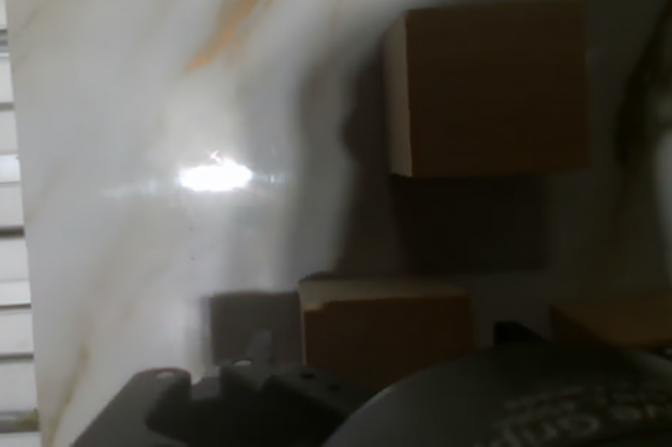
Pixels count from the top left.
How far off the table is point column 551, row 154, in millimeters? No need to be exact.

47

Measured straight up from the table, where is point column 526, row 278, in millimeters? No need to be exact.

0

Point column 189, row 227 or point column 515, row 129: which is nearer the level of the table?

point column 189, row 227

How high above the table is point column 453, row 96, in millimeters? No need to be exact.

47

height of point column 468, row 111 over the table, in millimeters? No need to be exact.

47

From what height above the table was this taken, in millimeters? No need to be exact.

236

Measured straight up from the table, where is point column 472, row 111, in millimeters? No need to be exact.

47

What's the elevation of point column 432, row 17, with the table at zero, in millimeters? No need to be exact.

47

